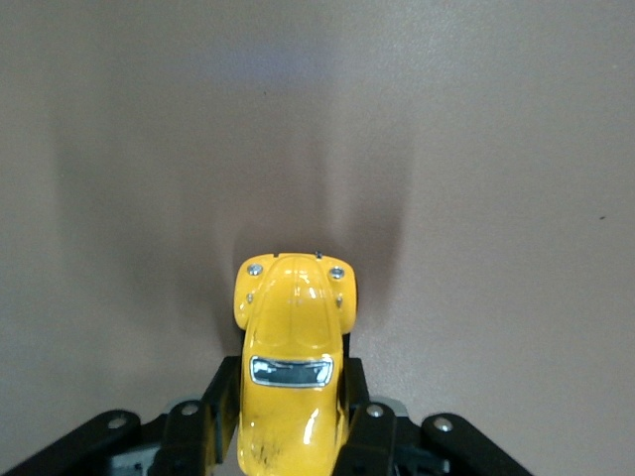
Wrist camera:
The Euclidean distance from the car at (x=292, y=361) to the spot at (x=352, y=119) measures four inches.
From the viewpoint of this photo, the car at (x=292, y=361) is five inches away.
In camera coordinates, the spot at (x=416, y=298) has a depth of six inches.
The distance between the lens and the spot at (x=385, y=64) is six inches.
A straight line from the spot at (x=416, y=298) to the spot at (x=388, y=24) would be four inches long.
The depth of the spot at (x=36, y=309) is six inches.
